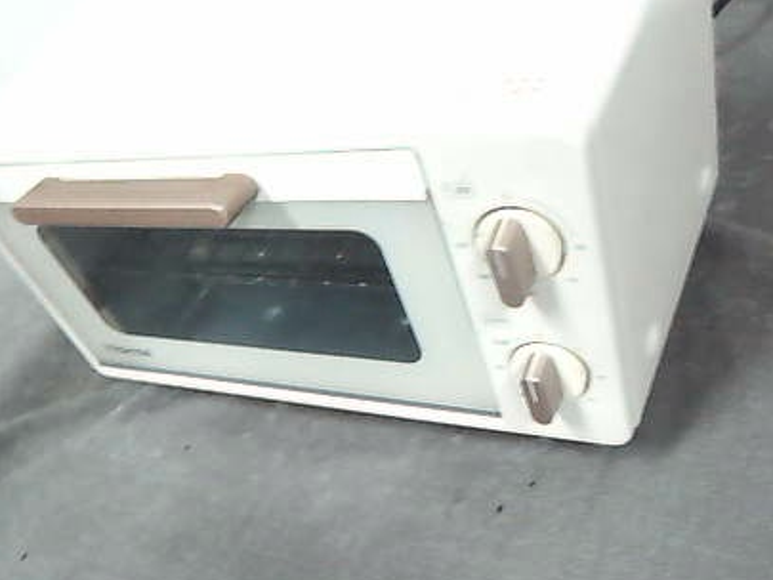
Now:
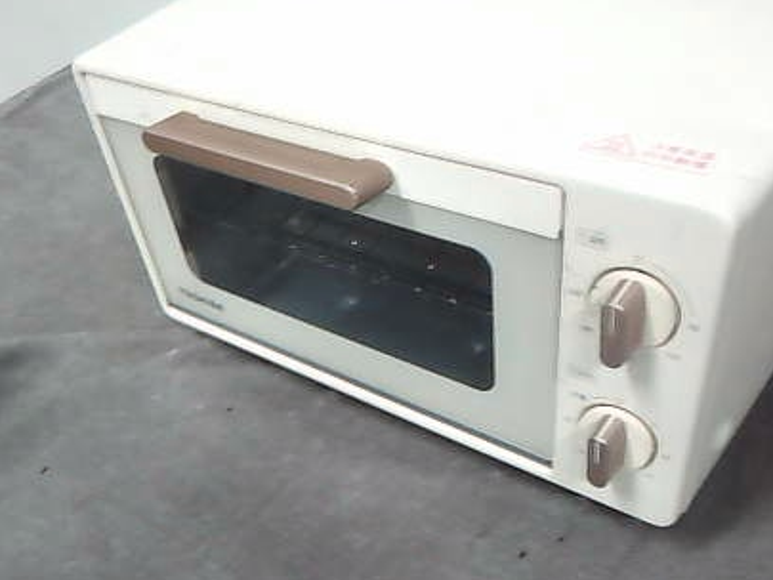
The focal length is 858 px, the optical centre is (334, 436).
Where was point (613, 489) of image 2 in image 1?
[563, 421]
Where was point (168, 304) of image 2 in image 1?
[100, 364]
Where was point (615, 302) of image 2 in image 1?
[496, 244]
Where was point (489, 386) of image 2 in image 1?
[418, 356]
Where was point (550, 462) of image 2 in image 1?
[499, 413]
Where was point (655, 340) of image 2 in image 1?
[549, 269]
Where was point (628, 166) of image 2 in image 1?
[472, 111]
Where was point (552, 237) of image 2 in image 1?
[422, 199]
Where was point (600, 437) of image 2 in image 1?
[531, 377]
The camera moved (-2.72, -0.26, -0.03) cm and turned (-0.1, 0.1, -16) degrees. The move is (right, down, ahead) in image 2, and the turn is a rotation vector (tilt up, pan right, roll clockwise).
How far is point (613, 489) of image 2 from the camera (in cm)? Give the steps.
In image 1: (563, 421)
Lens distortion: small
Corrected for the turn = (563, 421) rotated by (0.1, -0.1, 16) degrees = (557, 483)
Parallax in x = 557 - 613 = -56 px
Pixels from centre = 557 - 334 = 223 px
Depth = (focal length * move right - pixels from centre * move ahead) / parallax = (858 * (-2.72) - 223 * (-0.03)) / (-56) = (-2333.76 - (-6.69)) / (-56) = -2327.07 / (-56) = 41.6 cm
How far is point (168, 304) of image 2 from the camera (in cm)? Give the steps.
In image 1: (100, 364)
Lens distortion: small
Corrected for the turn = (100, 364) rotated by (0.1, -0.1, 16) degrees = (128, 301)
Parallax in x = 128 - 168 = -40 px
Pixels from centre = 128 - 334 = -206 px
Depth = (focal length * move right - pixels from centre * move ahead) / parallax = (858 * (-2.72) - (-206) * (-0.03)) / (-40) = (-2333.76 - 6.18) / (-40) = -2339.94 / (-40) = 58.5 cm
